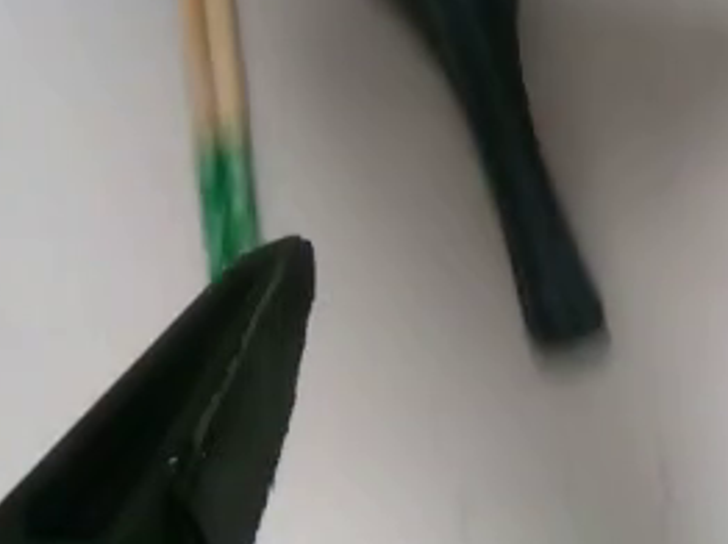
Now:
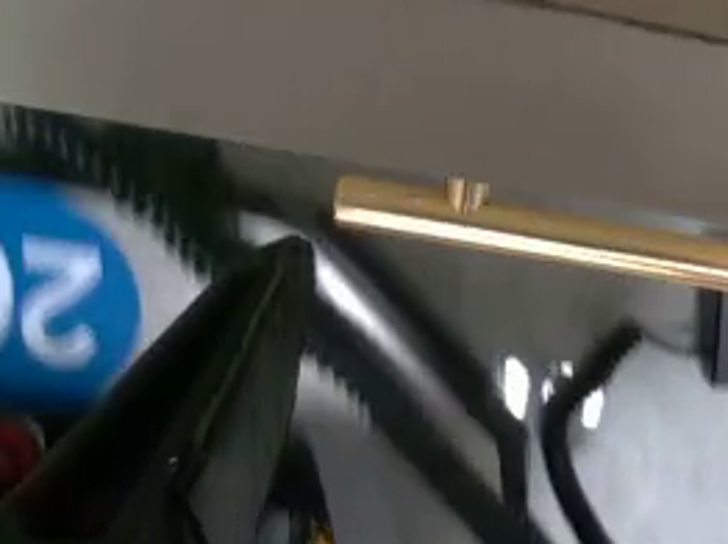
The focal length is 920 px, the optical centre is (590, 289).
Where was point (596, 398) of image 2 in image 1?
out of view
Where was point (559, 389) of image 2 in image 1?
out of view
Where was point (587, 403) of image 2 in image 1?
out of view
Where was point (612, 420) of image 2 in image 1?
out of view
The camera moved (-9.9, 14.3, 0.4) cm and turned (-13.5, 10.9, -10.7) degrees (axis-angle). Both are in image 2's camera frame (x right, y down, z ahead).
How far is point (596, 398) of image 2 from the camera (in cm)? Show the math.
In image 1: out of view, so can't triangulate
Depth ≈ 68.5 cm
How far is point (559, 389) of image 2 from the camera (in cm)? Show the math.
In image 1: out of view, so can't triangulate
Depth ≈ 67.8 cm
